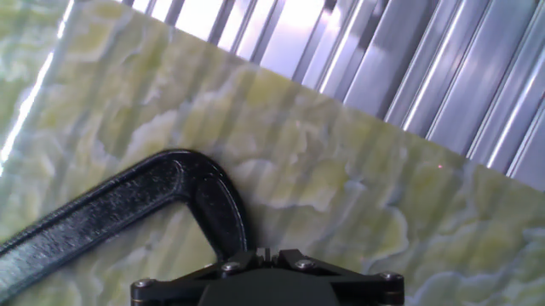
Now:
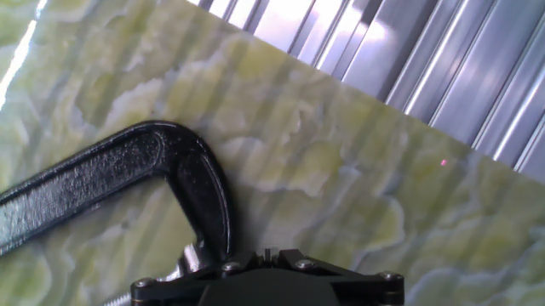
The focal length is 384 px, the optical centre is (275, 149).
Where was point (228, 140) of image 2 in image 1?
[241, 163]
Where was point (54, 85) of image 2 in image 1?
[77, 120]
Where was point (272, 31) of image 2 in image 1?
[277, 60]
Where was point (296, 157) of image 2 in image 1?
[305, 175]
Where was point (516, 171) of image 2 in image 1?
[509, 176]
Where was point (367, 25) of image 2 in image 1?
[364, 49]
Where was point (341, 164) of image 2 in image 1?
[347, 179]
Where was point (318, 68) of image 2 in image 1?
[321, 91]
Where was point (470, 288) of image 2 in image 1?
[472, 288]
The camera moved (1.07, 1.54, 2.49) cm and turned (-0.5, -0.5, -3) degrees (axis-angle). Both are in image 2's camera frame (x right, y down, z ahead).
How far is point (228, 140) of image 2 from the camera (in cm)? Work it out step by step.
In image 1: (241, 163)
Lens distortion: small
With the camera's turn undone = (241, 163) rotated by (0.5, 0.5, 3) degrees = (244, 158)
Shift in y = 158 - 140 = 18 px
Pixels from centre = 158 - 149 = 9 px
Depth = (focal length * move down - pixels from centre * move ahead) / shift = (384 * 1.54 - 9 * 2.49) / 18 = (591.36 - 22.41) / 18 = 568.95 / 18 = 31.6 cm
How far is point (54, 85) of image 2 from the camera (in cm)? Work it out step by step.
In image 1: (77, 120)
Lens distortion: small
With the camera's turn undone = (77, 120) rotated by (0.5, 0.5, 3) degrees = (83, 107)
Shift in x = 83 - 54 = 29 px
Pixels from centre = 83 - 275 = -192 px
Depth = (focal length * move right - pixels from centre * move ahead) / shift = (384 * 1.07 - (-192) * 2.49) / 29 = (410.88 - (-478.08)) / 29 = 888.96 / 29 = 30.7 cm
